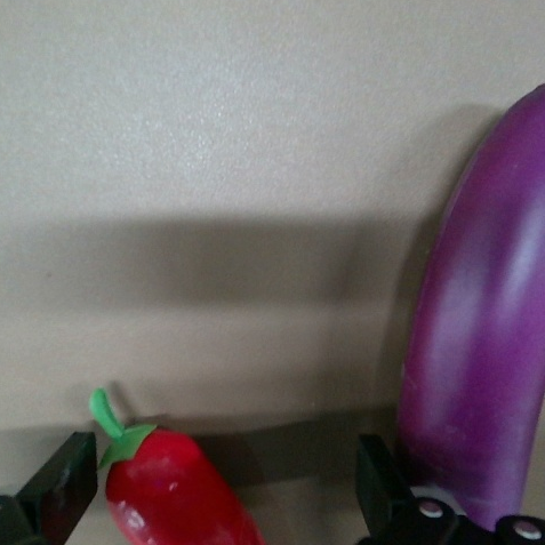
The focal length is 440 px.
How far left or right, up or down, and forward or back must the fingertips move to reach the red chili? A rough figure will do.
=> 2cm to the left; 0cm down; 3cm back.
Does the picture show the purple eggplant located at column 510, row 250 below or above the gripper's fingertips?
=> Above.
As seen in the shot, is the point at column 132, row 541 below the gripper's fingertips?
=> Yes.
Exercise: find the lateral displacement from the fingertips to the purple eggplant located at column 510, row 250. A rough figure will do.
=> 8cm to the right.
